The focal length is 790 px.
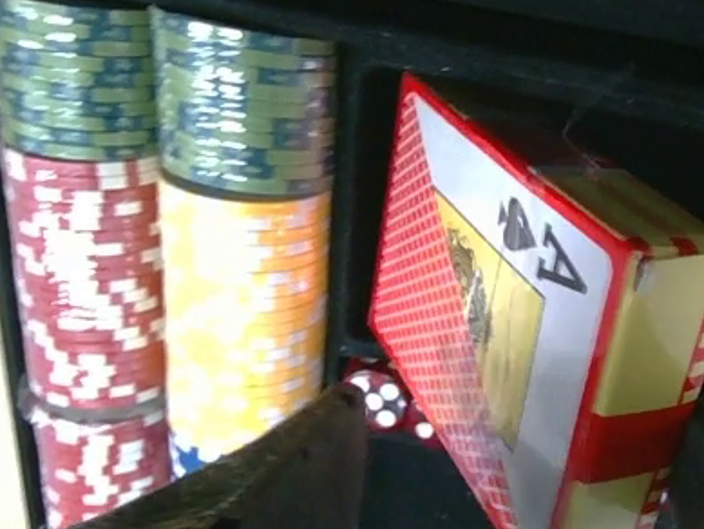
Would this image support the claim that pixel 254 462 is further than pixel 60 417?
No

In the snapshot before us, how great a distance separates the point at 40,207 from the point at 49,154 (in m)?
0.014

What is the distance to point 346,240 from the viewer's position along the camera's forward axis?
189mm

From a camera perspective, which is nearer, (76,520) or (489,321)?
(489,321)

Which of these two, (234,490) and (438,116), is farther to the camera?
(438,116)

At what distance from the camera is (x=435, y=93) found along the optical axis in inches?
6.02

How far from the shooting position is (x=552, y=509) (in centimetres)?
12.2

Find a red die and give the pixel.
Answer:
(382, 397)

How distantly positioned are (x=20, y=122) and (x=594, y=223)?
0.138 meters

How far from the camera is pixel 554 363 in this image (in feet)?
0.385

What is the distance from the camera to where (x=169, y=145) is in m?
0.178

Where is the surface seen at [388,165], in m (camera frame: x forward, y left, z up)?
(0.185, -0.009, 0.023)

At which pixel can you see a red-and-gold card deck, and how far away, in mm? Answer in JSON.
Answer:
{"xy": [542, 346], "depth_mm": 121}

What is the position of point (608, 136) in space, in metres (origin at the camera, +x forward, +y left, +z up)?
(0.153, -0.052, 0.026)

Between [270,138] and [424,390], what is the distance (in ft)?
0.201

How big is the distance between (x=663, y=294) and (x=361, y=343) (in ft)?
0.349

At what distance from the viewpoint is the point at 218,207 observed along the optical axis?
0.177 m

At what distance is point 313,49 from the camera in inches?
6.54

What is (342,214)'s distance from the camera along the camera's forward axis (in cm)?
18.7
